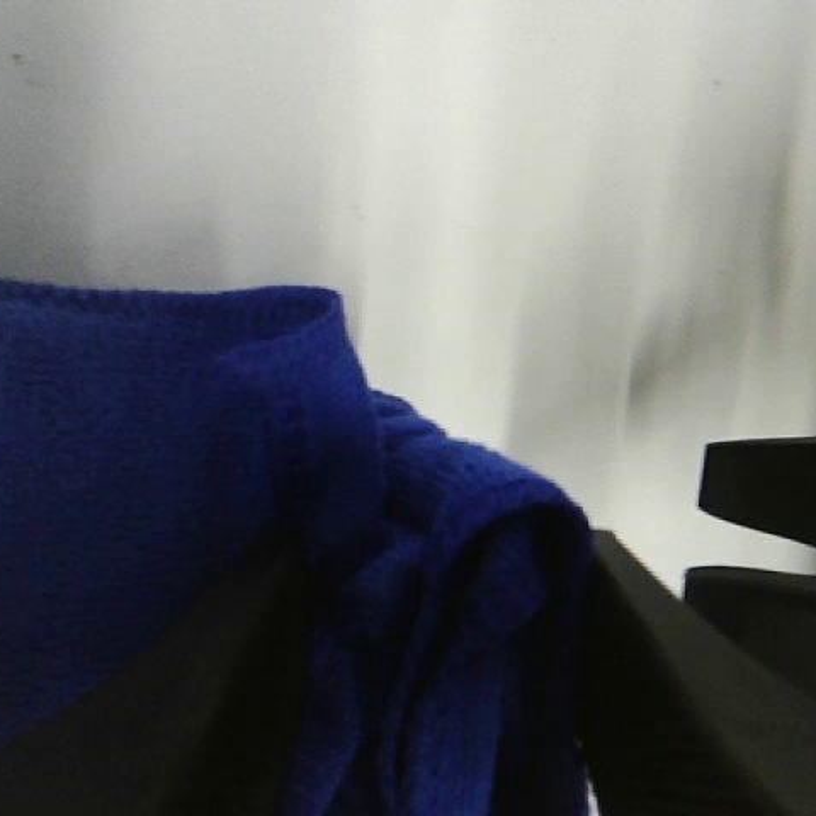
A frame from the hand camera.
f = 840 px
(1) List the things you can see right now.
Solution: Blue cloth, black gripper parts, pale blurry surface
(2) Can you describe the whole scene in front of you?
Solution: A deep blue piece of fabric fills much of the left and lower part of the view, with folds bunched up near the middle. Dark gripper parts show around it at the bottom and at the right edge. Behind them is a pale, blurry surface with soft grey streaks and smudges.
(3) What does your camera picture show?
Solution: It shows a close-up of a folded, bunched-up blue cloth among dark gripper parts, against a blurry whitish background.
(4) What's the hand-relative offset to the blue plush located at 99,512, in cm?
Solution: left 4.6 cm; up 1.3 cm; forward 0.0 cm
